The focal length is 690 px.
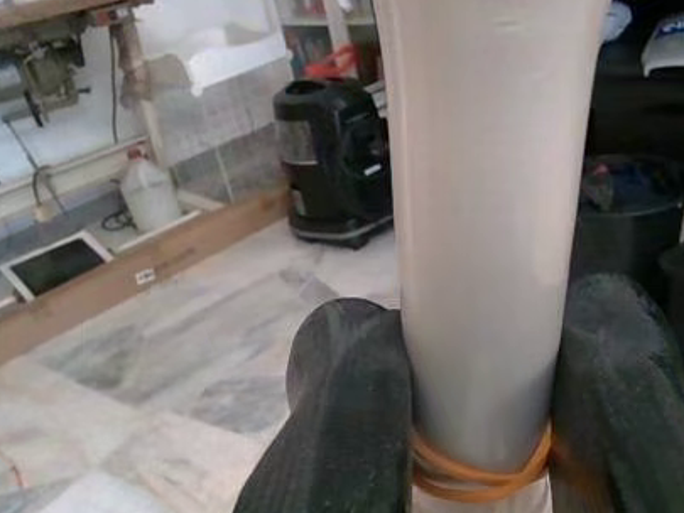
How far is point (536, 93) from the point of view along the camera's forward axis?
0.066m

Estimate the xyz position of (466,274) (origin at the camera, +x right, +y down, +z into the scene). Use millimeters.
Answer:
(14, 2, 76)

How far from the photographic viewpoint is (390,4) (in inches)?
2.67

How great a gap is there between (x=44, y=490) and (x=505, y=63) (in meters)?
1.370

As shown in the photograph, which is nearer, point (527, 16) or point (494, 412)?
point (527, 16)

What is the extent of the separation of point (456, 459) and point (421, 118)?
0.044 metres

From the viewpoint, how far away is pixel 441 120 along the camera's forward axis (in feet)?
0.227

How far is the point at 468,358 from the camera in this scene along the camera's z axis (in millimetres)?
80

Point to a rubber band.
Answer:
[475,476]

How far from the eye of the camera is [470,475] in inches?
3.43

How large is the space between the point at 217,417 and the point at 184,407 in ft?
0.284

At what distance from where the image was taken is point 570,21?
0.064 meters

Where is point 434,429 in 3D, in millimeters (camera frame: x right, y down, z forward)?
(12, 22, 86)

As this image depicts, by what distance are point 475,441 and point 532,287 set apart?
0.073 ft

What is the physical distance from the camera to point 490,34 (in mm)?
64

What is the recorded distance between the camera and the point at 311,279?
170.5 centimetres
